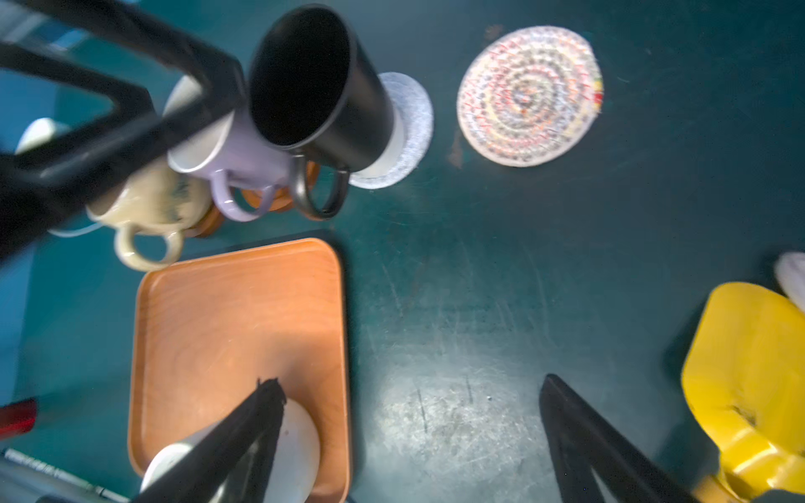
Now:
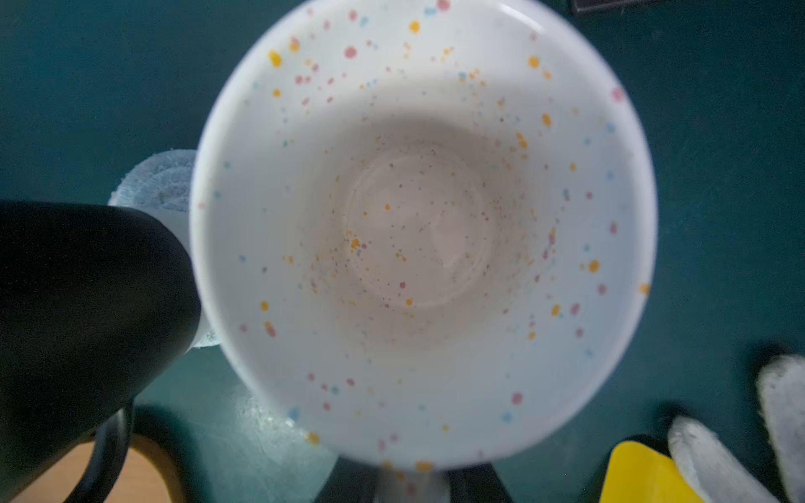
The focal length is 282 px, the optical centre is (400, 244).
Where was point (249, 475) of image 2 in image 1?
[384, 292]
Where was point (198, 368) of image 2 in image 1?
[365, 214]
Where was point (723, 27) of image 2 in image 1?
out of view
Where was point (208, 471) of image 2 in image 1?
[358, 287]
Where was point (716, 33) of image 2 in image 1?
out of view
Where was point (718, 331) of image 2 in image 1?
out of view
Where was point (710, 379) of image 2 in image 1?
out of view
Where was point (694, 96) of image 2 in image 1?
out of view
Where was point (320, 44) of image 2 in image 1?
out of view
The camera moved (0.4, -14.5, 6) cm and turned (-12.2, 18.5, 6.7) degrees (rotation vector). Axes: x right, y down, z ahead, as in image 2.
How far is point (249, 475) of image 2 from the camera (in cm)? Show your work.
In image 1: (384, 292)
Lens distortion: small, but non-square pixels can throw off triangulation
Depth by eye ≈ 18.1 cm
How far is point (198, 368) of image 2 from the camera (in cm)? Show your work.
In image 1: (365, 214)
Lens distortion: small
Corrected for the turn = (365, 214) rotated by (12.2, -18.5, -6.7) degrees = (253, 155)
Shift in y = 155 − 368 = -213 px
Pixels from centre = 155 − 244 = -89 px
Depth = (focal length × move down − pixels from centre × move ahead) / shift = (282 × (-14.5) − (-89) × 6) / (-213) = (-4089 − (-534)) / (-213) = -3555 / (-213) = 16.7 cm
